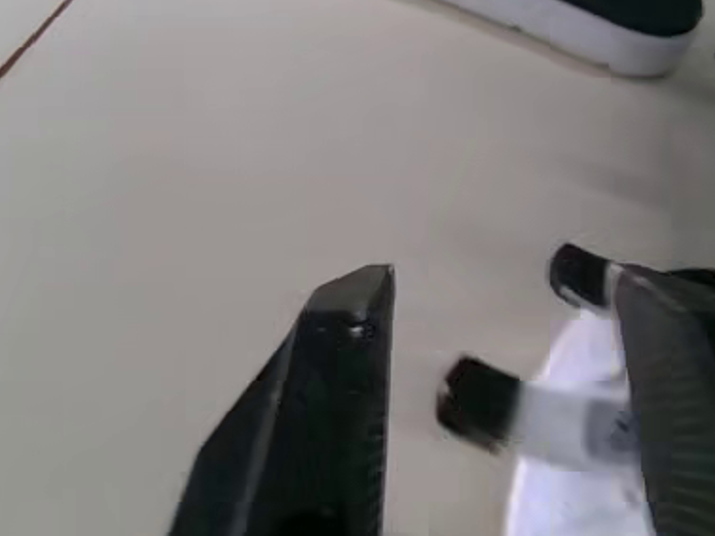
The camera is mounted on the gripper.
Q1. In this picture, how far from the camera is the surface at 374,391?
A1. 0.072 m

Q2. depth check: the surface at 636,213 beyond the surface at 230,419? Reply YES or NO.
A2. YES

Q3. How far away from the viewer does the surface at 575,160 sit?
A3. 0.310 m

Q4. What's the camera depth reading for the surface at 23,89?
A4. 0.289 m

